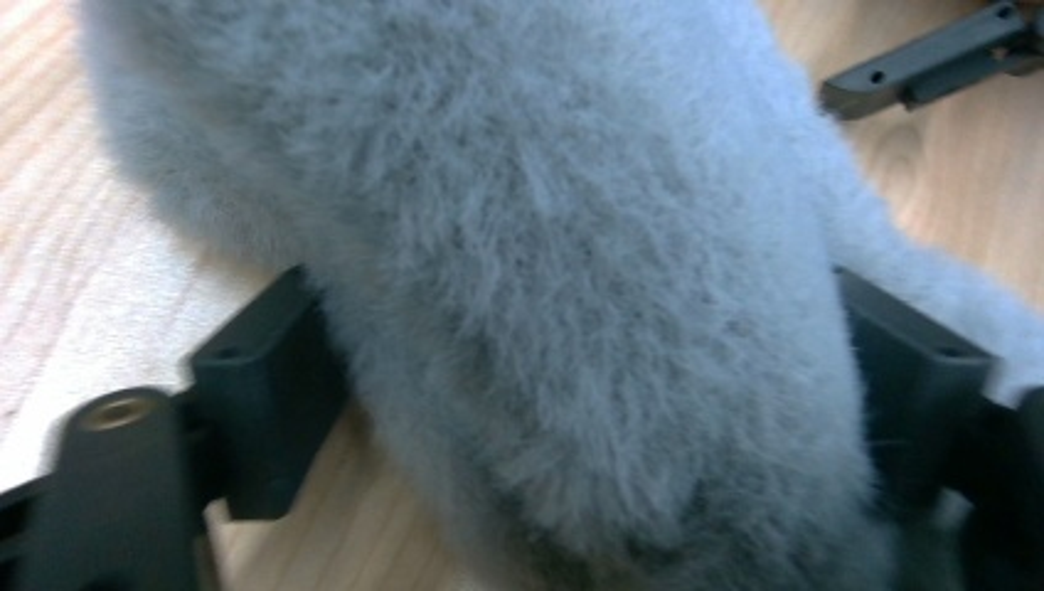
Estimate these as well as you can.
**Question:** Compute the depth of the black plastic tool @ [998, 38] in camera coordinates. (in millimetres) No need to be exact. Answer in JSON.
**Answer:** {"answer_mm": 125}

